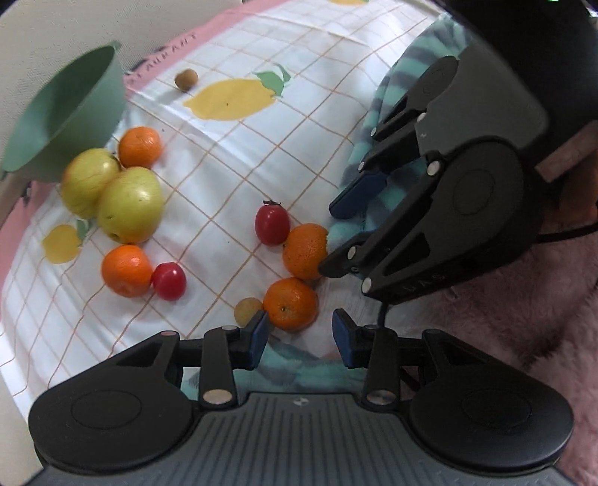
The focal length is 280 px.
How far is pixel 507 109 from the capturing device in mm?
62

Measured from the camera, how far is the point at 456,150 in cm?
8.7

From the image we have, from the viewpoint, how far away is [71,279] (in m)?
0.22

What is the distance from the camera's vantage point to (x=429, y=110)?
0.11m

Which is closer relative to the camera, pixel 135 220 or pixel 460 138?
pixel 460 138

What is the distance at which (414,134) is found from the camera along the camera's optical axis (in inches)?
5.24

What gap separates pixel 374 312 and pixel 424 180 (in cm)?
12.9

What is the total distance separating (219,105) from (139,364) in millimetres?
280

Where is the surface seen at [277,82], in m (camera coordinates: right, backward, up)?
(-0.027, -0.282, 0.191)

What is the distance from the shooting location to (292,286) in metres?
0.22

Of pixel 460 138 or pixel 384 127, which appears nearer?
pixel 460 138

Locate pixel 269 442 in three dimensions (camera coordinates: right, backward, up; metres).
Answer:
(-0.006, -0.045, -0.038)

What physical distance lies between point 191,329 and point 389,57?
0.40 meters

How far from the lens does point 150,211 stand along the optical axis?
0.674 feet

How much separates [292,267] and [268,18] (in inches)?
15.54

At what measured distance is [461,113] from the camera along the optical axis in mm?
85

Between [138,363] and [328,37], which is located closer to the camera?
[138,363]

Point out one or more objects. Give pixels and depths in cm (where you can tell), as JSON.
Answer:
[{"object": "checked cloth", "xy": [261, 149], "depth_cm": 26.0}, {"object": "green bowl", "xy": [71, 111]}, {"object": "small tan fruit", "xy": [246, 309]}]
